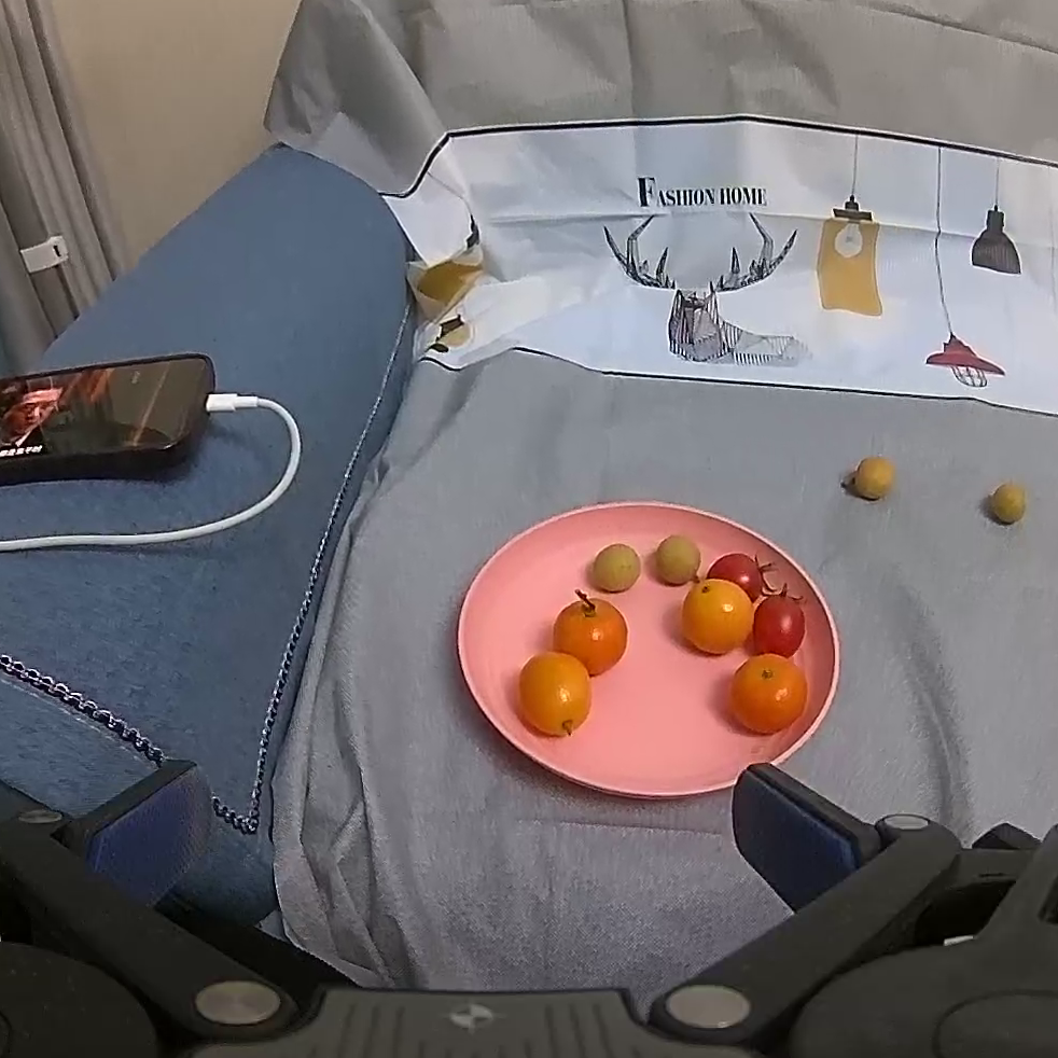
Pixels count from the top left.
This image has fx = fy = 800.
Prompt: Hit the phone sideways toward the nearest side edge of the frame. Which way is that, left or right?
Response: Left.

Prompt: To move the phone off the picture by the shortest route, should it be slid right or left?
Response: Left.

